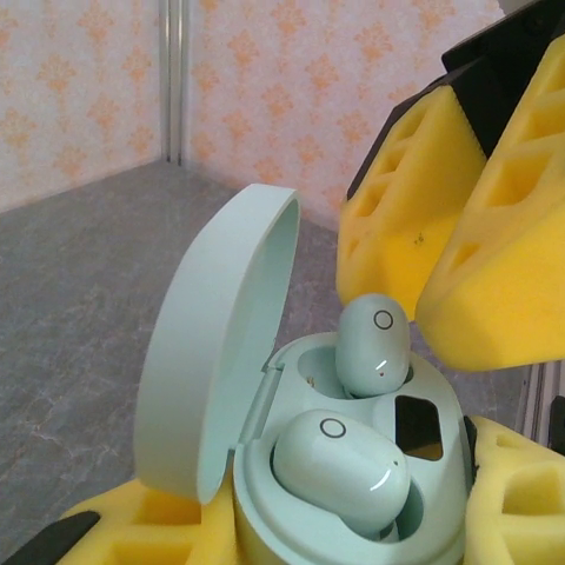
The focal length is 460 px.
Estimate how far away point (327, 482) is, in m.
0.064
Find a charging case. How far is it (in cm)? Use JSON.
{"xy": [197, 430], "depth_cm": 5.7}
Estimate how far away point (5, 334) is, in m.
0.457
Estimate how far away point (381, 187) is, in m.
0.118
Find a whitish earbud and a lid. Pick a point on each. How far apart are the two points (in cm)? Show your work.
Whitish earbud: pixel (332, 459), depth ≈ 6.5 cm
Lid: pixel (220, 317), depth ≈ 5.4 cm
Difference across the image ≈ 2.5 cm
Depth difference = 6.5 - 5.4 = 1.1 cm
Total distance = √(difference across the image² + depth difference²) = √(2.5² + 1.1²) = 2.7 cm
